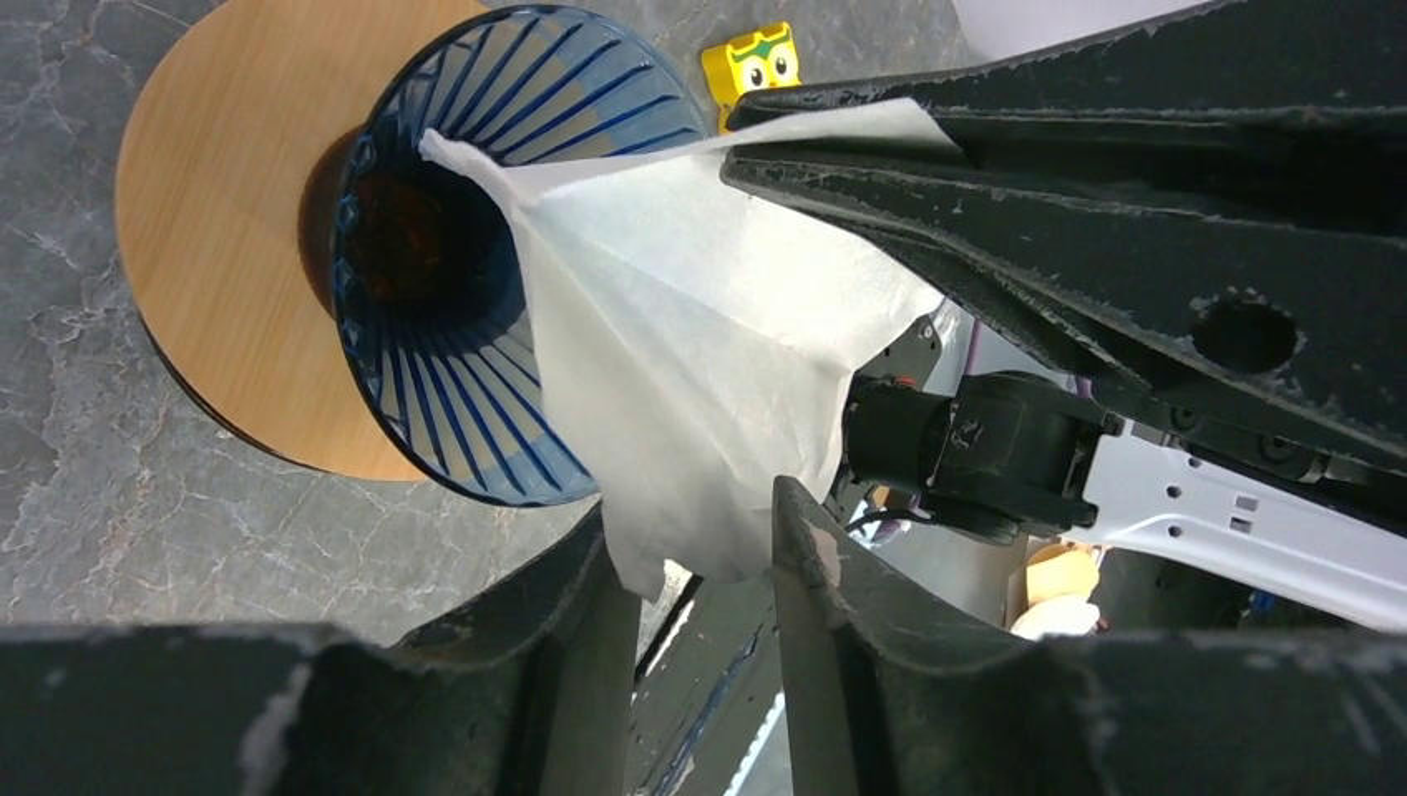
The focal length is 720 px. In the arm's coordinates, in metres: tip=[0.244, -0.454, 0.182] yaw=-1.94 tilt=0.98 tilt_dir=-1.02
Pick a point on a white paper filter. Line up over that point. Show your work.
White paper filter: at (715, 307)
Spot straight below the gripper: (410, 398)
Error right in the picture ≈ -0.009 m (as if seen from straight overhead; perspective puts the point's pixel right of the landing spot)
Error up in the picture ≈ 0.038 m
Picture right, in the arm's axes = (cos(yaw), sin(yaw)) = (cos(-1.94), sin(-1.94)) = (-0.361, -0.933)
Picture up, in the arm's axes = (-sin(yaw), cos(yaw)) = (0.933, -0.361)
Move = error right × picture right + error up × picture up = -0.009 × (-0.361, -0.933) + 0.038 × (0.933, -0.361) = (0.039, -0.005) m
New position = tip + move = (0.244, -0.454) + (0.039, -0.005) = (0.283, -0.459) m
Length of the move = √(0.039² + (-0.005)²) = 0.039 m
Lined up to begin with (within 0.02 m)? 0.039 ≥ 0.02, so no
